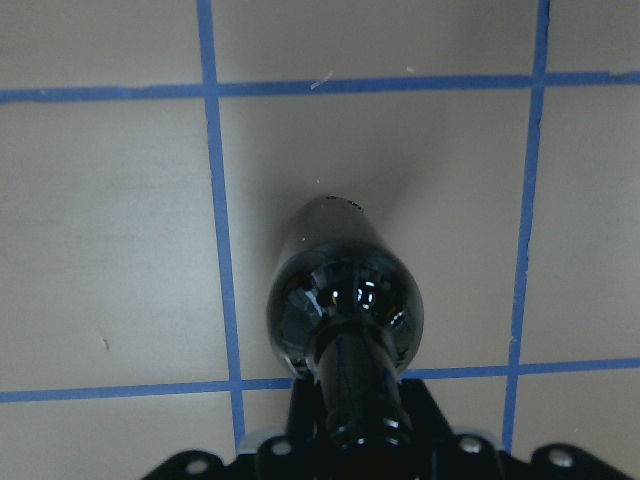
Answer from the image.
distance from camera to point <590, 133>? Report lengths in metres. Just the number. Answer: 0.354
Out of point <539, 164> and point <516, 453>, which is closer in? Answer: point <539, 164>
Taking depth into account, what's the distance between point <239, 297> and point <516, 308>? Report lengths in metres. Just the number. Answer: 0.230
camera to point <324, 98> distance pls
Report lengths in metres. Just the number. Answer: 0.338
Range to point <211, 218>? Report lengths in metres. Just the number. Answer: 0.357
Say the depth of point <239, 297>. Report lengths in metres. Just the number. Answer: 0.374
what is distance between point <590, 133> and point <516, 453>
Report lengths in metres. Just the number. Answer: 0.289
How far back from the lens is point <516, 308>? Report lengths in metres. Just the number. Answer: 0.388
